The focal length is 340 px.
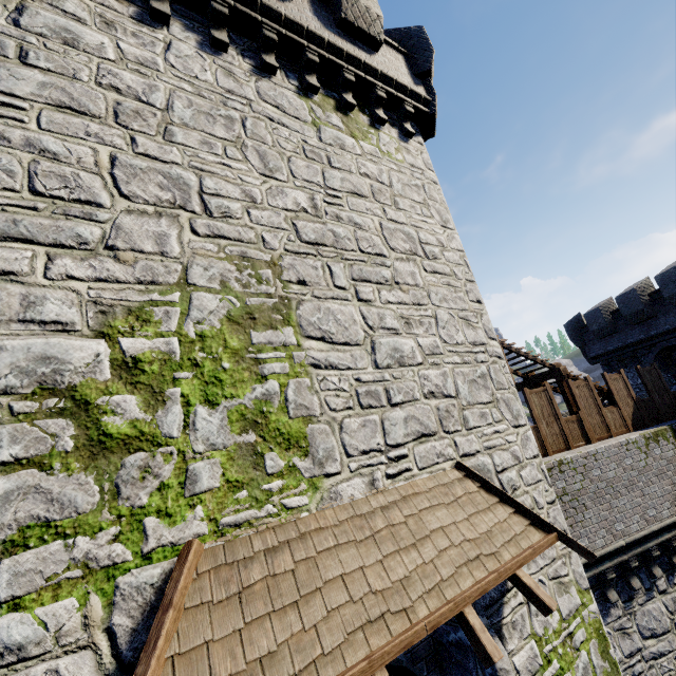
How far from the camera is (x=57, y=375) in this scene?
131 inches

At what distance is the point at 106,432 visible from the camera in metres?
3.36

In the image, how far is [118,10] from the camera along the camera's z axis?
5.49 meters

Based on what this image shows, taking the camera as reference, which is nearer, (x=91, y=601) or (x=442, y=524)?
(x=91, y=601)

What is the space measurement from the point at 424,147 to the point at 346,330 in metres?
7.01

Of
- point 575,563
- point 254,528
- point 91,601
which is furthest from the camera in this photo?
point 575,563

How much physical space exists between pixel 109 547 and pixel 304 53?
9.37 metres

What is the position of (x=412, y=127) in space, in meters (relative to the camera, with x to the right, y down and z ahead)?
(2.12, -6.01, 9.63)

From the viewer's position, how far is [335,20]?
8.30 meters

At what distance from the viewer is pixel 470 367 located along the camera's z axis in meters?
6.89

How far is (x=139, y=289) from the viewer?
404 centimetres

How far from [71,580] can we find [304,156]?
691 cm

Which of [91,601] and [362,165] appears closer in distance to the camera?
[91,601]

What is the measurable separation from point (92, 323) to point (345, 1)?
9.60m

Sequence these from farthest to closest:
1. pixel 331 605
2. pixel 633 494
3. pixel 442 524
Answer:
pixel 633 494 > pixel 442 524 > pixel 331 605

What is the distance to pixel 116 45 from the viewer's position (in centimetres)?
520

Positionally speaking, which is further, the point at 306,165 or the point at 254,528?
the point at 306,165

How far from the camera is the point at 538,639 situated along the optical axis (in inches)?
206

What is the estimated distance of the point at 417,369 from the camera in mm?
6051

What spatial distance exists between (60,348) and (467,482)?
574 cm

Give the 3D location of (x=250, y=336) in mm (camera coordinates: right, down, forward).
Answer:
(-1179, -21, 4574)

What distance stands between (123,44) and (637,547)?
16.7 m

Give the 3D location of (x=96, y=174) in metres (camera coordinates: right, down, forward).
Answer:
(-3.06, -2.07, 4.28)
